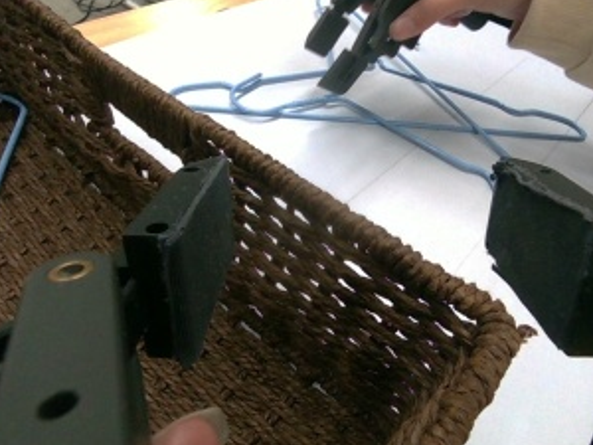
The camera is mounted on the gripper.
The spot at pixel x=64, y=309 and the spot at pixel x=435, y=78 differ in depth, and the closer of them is the spot at pixel x=64, y=309.
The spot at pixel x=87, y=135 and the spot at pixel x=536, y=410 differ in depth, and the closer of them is the spot at pixel x=536, y=410.
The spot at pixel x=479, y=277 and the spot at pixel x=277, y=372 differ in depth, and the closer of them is the spot at pixel x=277, y=372.
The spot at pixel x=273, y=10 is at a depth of 525 millimeters.
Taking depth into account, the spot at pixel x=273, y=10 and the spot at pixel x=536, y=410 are 496 millimeters apart.
